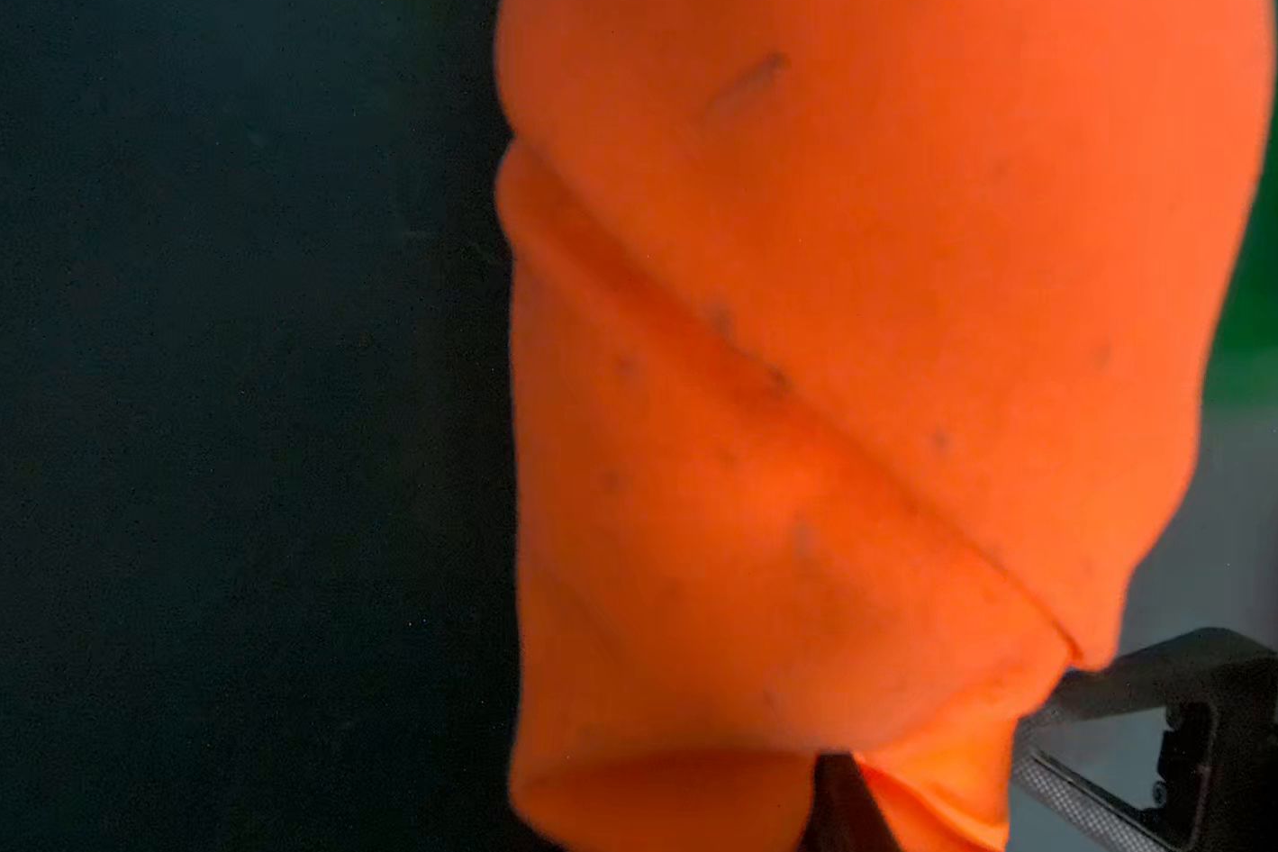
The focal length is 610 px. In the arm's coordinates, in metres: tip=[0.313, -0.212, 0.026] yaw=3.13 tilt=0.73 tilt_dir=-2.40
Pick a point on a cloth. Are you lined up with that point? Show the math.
Cloth: pixel (892, 120)
Where the gripper would land if lowered straight down: (665, 702)
Gap right in the picture ~ -0.009 m (as if seen from straight overhead; perspective puts the point's pixel right of the landing spot)
Gap up in the picture ~ 0.076 m
Picture right, in the arm's axes = (cos(yaw), sin(yaw)) = (cos(3.13), sin(3.13)) = (-1.000, 0.012)
Picture up, in the arm's axes = (-sin(yaw), cos(yaw)) = (-0.012, -1.000)
Move = gap right * picture right + gap up * picture up = -0.009 * (-1.000, 0.012) + 0.076 * (-0.012, -1.000) = (0.008, -0.076) m
Target = tip + move = (0.313, -0.212) + (0.008, -0.076) = (0.321, -0.288) m
Distance to move = sqrt(0.008**2 + (-0.076)**2) = 0.076 m
Lined up (within 0.02 m)? 0.076 >= 0.02, so no
